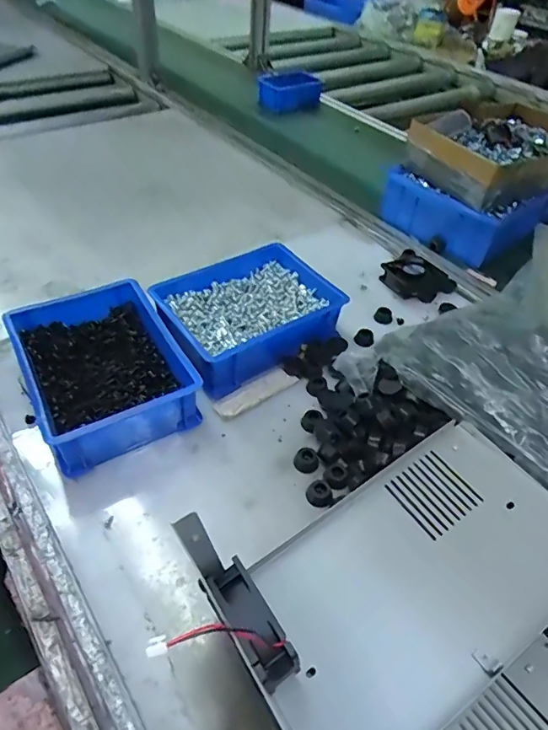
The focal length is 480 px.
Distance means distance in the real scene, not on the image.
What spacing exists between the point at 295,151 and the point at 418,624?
1.280 metres

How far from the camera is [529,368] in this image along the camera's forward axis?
1.522 feet

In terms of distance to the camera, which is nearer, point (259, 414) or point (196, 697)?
point (196, 697)

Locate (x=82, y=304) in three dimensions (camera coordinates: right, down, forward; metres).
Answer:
(-0.214, -0.067, 0.534)

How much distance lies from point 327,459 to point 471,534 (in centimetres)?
14.2

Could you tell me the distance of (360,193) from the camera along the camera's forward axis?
1.508 meters

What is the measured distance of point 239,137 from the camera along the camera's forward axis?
1.144 meters

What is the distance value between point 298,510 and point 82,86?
1151 millimetres

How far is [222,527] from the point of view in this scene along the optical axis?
41.5 cm

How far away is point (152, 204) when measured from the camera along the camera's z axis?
44.97 inches

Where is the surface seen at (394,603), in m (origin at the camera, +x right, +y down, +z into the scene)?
(0.092, 0.183, 0.368)

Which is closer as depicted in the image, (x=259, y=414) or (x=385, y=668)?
(x=385, y=668)

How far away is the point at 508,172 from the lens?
0.659 m

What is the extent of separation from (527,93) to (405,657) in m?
1.625

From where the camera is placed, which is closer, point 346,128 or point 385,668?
point 385,668

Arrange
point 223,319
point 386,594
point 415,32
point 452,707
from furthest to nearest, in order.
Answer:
point 415,32
point 223,319
point 386,594
point 452,707

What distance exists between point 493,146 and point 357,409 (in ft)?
1.711

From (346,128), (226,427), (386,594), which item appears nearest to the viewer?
(386,594)

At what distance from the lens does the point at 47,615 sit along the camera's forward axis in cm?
36.3

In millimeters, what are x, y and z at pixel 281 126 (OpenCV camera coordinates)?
(19, -633, 1266)

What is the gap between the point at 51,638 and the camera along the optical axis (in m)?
0.352

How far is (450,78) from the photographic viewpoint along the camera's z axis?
1526 millimetres

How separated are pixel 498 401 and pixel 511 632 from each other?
19.7 centimetres
